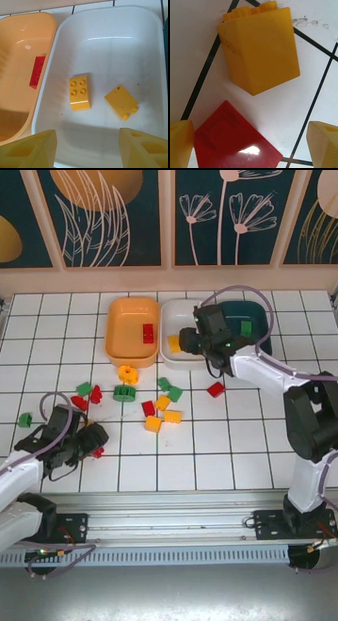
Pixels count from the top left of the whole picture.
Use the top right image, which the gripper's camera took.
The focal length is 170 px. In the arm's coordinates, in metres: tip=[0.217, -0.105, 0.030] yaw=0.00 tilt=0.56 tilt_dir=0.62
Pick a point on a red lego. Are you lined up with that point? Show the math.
Red lego: at (234, 141)
Going straight down, the gripper lands at: (248, 126)
Offset right in the picture ≈ -0.009 m
Offset up in the picture ≈ -0.007 m
Picture right, in the arm's axes = (cos(yaw), sin(yaw)) = (cos(0.00), sin(0.00)) = (1.000, 0.000)
Picture up, in the arm's axes = (-sin(yaw), cos(yaw)) = (0.000, 1.000)
Move = offset right × picture right + offset up × picture up = -0.009 × (1.000, 0.000) + (-0.007) × (0.000, 1.000) = (-0.009, -0.007) m
New position = tip + move = (0.217, -0.105) + (-0.009, -0.007) = (0.208, -0.112) m
Distance to move = √((-0.009)² + (-0.007)²) = 0.011 m
Lined up (within 0.02 m)? 0.011 < 0.02, so yes
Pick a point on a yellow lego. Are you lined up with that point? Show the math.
Yellow lego: at (259, 48)
Going straight down, the gripper lands at: (248, 126)
Offset right in the picture ≈ 0.001 m
Offset up in the picture ≈ 0.045 m
Picture right, in the arm's axes = (cos(yaw), sin(yaw)) = (cos(0.00), sin(0.00)) = (1.000, 0.000)
Picture up, in the arm's axes = (-sin(yaw), cos(yaw)) = (0.000, 1.000)
Move = offset right × picture right + offset up × picture up = 0.001 × (1.000, 0.000) + 0.045 × (0.000, 1.000) = (0.001, 0.045) m
New position = tip + move = (0.217, -0.105) + (0.001, 0.045) = (0.218, -0.060) m
Distance to move = √(0.001² + 0.045²) = 0.045 m
Lined up (within 0.02 m)? 0.045 ≥ 0.02, so no
